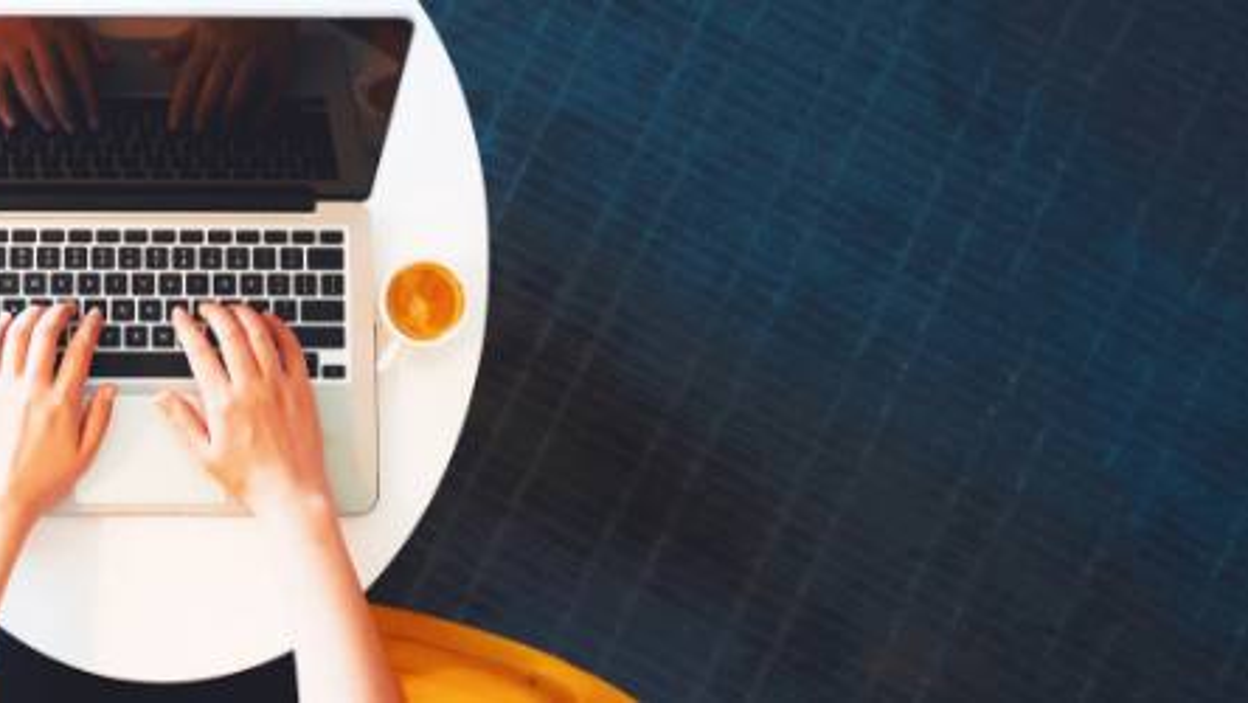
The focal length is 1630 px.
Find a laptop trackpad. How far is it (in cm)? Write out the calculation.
Position in the image: (144, 465)
Edges: (88, 468), (220, 485)
Size in pixels = √((220 - 88)² + (485 - 468)²) = 133 px
Physical size ≈ 9.3 cm
Depth = focal length × physical size / size in pixels = 1630 × 9.3 / 133 = 114.0 cm
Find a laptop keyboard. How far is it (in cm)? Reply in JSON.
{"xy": [150, 288], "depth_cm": 114.1}
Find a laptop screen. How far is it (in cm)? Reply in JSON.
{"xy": [156, 99], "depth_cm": 101.9}
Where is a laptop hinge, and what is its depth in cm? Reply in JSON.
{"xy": [147, 198], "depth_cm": 111.6}
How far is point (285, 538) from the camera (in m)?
1.12
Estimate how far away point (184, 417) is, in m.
1.12
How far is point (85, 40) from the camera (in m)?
0.98
